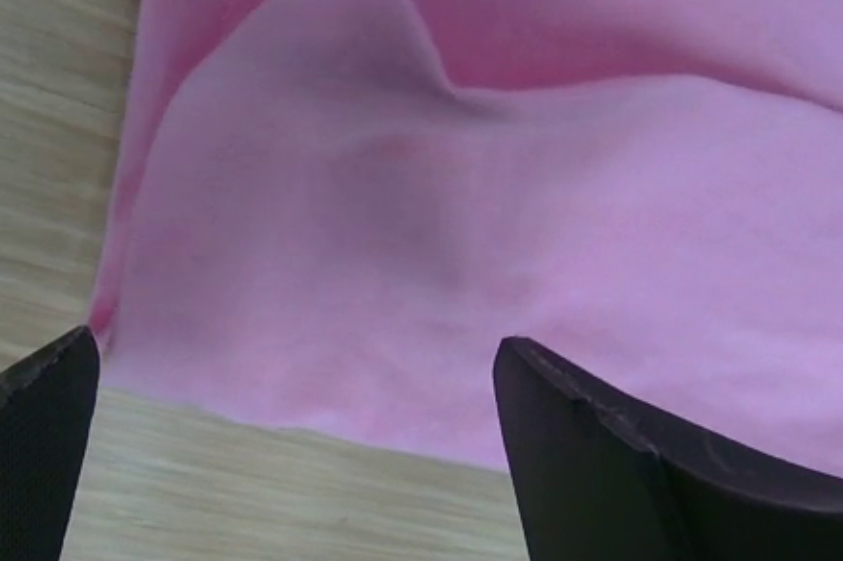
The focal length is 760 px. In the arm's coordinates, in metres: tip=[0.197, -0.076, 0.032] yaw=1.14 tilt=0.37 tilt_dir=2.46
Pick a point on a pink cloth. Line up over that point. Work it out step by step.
Pink cloth: pixel (561, 72)
Going straight down, the gripper lands at: (291, 282)
Error right in the image ≈ 0.055 m
Error up in the image ≈ 0.047 m
Image right, in the arm's axes = (cos(yaw), sin(yaw)) = (cos(1.14), sin(1.14)) = (0.418, 0.909)
Image up, in the arm's axes = (-sin(yaw), cos(yaw)) = (-0.909, 0.418)
Move = error right · image right + error up · image up = 0.055 · (0.418, 0.909) + 0.047 · (-0.909, 0.418) = (-0.020, 0.070) m
Goal = tip + move = (0.197, -0.076) + (-0.020, 0.070) = (0.177, -0.006) m
Length of the move = √((-0.020)² + 0.070²) = 0.073 m
Already lined up (within 0.02 m)? 0.073 ≥ 0.02, so no
